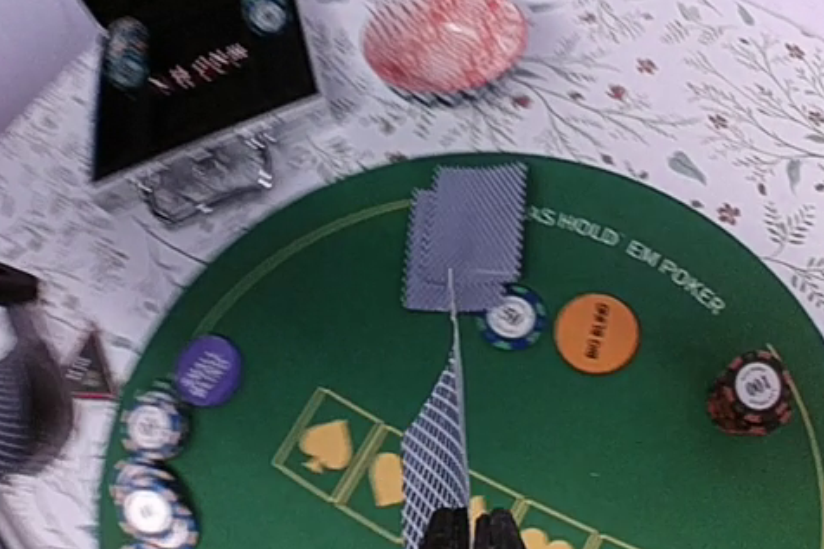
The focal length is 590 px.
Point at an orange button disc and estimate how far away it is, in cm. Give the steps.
Pixel: (598, 326)
Opposite edges: (567, 304), (626, 363)
Size in the image = √((626 − 567)² + (363 − 304)²) = 83 px
Physical size ≈ 5.0 cm
Depth = focal length × physical size / size in the image = 590 × 5.0 / 83 = 35.5 cm
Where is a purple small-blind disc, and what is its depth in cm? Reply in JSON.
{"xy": [210, 366], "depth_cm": 34.4}
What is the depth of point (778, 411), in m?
0.27
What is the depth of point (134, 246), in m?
0.40
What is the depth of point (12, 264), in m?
0.40
